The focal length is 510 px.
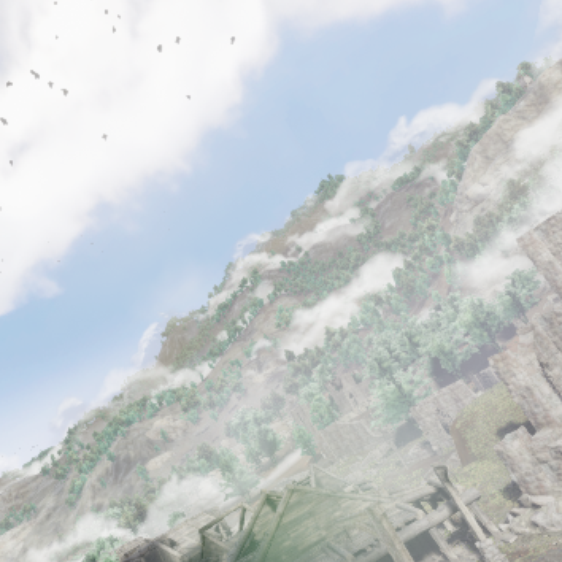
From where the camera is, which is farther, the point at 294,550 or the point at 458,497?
the point at 294,550

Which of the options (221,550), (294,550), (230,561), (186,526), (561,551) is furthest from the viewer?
(186,526)

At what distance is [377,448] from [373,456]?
5.76ft

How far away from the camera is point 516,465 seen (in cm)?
2525

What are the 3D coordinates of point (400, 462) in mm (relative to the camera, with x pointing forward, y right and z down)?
(61300, 13866, 22307)

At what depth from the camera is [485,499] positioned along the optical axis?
29.6m

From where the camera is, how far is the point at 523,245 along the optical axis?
4335 cm

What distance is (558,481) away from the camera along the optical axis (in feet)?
80.4

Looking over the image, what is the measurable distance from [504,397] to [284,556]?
66.4 ft

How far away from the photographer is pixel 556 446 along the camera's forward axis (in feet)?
80.0

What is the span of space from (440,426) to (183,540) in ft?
101

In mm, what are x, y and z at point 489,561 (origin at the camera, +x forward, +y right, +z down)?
(20929, 8359, 11631)

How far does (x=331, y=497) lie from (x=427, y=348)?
58717 mm

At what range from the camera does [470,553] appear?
2376cm

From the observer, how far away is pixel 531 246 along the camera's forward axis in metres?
43.0

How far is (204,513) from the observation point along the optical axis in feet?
190

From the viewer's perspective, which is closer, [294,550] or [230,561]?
[294,550]

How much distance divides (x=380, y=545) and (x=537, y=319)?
60.6 feet

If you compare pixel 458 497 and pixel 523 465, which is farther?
pixel 523 465

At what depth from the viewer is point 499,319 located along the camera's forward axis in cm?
8107

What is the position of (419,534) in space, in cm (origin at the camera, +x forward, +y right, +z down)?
(2318, 620, 1180)

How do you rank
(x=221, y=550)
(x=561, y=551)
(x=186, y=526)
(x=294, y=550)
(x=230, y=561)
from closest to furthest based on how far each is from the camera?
(x=561, y=551) < (x=294, y=550) < (x=230, y=561) < (x=221, y=550) < (x=186, y=526)

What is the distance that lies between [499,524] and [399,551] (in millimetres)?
16465
